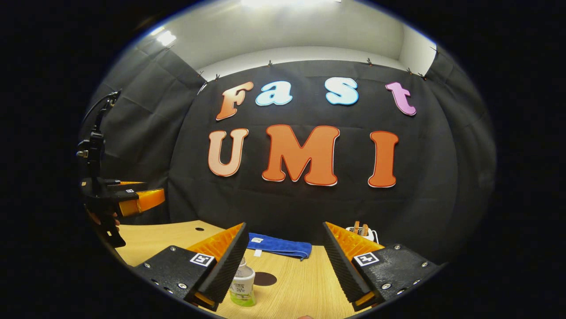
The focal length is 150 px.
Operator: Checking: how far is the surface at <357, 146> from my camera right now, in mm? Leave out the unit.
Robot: 495
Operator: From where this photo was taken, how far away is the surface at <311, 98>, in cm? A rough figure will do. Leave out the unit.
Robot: 59
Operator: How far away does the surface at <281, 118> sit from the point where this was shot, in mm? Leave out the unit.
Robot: 613
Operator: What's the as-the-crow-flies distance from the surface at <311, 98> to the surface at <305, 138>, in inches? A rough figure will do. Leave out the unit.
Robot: 9
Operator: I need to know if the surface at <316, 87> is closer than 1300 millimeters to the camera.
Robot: Yes
